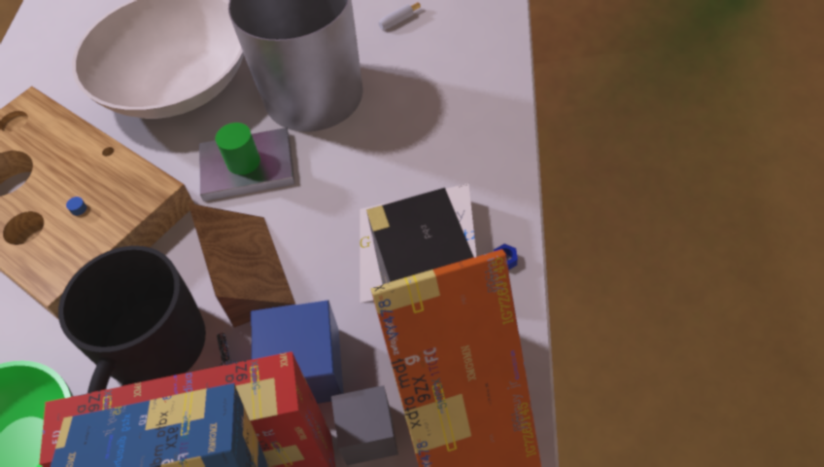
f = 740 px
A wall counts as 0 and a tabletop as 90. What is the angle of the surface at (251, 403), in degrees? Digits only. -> 90
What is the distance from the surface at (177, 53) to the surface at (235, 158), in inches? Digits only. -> 6.8
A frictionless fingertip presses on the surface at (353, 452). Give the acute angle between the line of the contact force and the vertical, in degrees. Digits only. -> 90
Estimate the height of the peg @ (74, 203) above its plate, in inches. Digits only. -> 0.3
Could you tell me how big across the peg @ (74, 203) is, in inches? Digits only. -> 0.5
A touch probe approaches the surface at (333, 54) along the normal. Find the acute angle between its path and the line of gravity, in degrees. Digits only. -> 88
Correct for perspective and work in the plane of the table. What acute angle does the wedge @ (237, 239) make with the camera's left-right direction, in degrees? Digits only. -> 68
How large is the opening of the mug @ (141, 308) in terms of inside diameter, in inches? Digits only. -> 2.7
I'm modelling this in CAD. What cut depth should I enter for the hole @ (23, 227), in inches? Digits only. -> 0.7
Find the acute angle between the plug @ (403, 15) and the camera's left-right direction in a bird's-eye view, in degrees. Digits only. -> 36
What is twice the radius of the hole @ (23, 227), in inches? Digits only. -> 1.2
